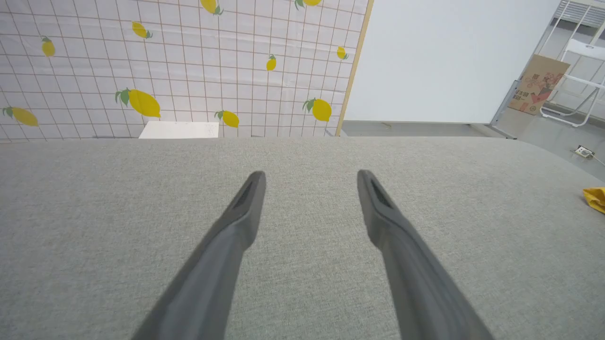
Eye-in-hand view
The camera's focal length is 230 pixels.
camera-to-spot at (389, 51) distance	99.2 cm
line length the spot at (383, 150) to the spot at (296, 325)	28.1 cm
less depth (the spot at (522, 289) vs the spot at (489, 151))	the spot at (522, 289)
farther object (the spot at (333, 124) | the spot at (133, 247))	the spot at (333, 124)
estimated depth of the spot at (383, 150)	36.1 cm
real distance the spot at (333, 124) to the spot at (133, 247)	84.2 cm
